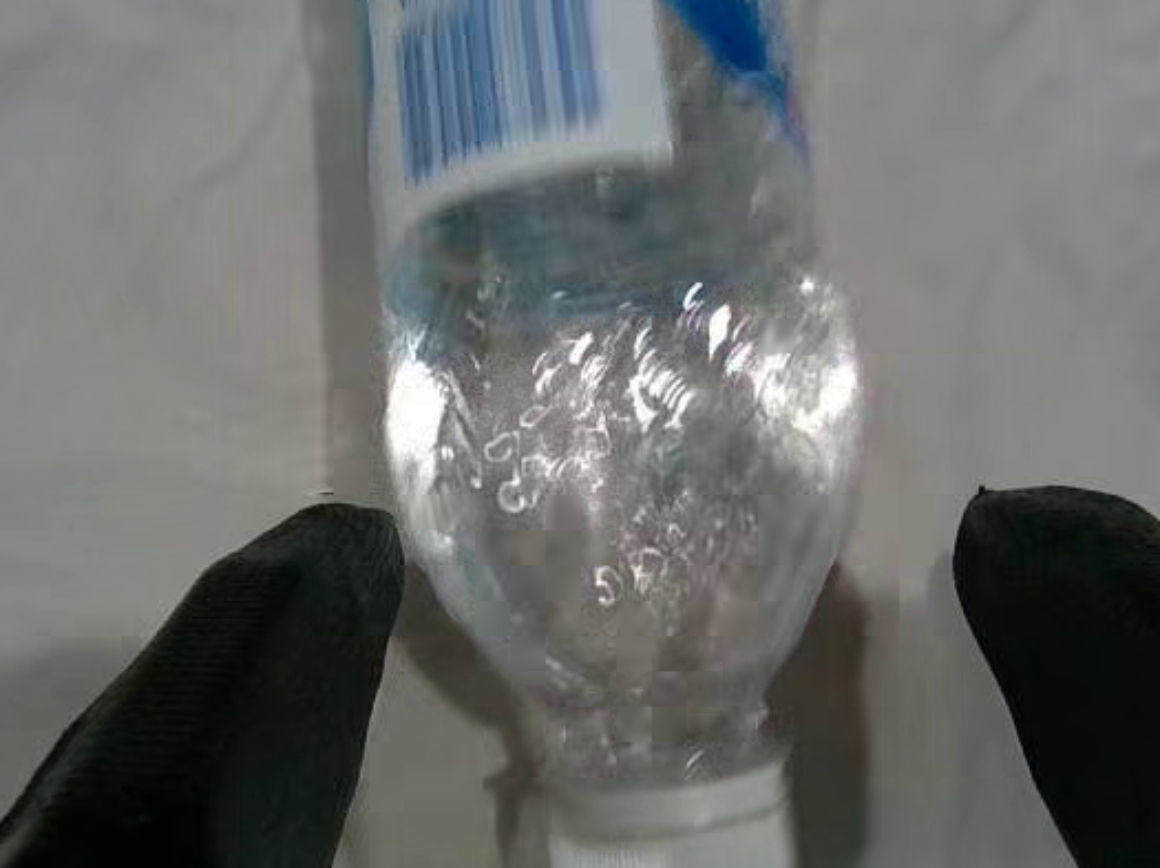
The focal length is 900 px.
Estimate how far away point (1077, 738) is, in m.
0.079
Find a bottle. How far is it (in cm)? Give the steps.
Position in the image: (624, 376)
Endpoints: (388, 444), (859, 412)
Apparent span = sqrt((859 - 388)^2 + (444 - 412)^2) = 472 px
Physical span ≈ 5.4 cm
Depth = focal length * physical span / apparent span = 900 * 5.4 / 472 = 10.3 cm
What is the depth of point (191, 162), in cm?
13.5
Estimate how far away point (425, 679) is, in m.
0.127
